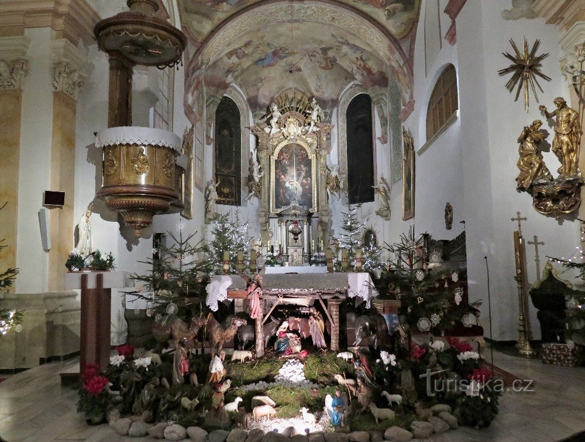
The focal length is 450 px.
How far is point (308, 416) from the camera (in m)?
4.191
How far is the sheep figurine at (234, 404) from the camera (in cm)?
424.6
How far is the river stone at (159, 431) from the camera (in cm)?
373.6
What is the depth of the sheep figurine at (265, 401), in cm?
430.1
